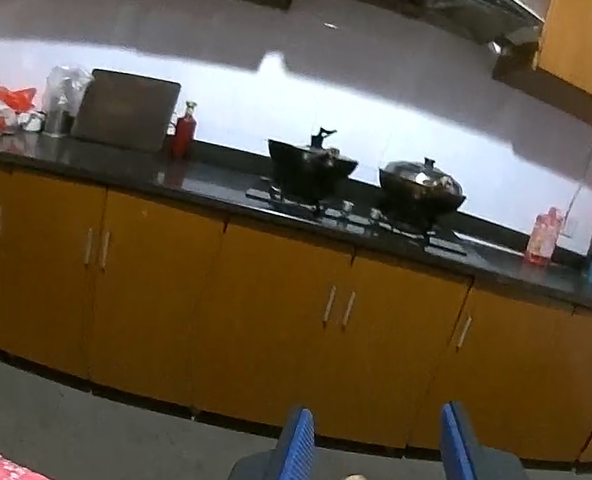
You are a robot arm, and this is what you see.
> How far is the surface at (x=300, y=373) from where the picture was taken, in meters?
About 1.40 meters.
> For this image, determine the depth of the surface at (x=125, y=219). Report lengths in meters.
About 1.29 meters.
> depth of the surface at (x=353, y=237)
Report lengths in meters.
About 1.30 meters.
> Which one is less deep in the scene, the surface at (x=227, y=384) or the surface at (x=25, y=451)?
The surface at (x=25, y=451).
> Nearer to camera: the surface at (x=325, y=360), or the surface at (x=238, y=66)?
The surface at (x=325, y=360).
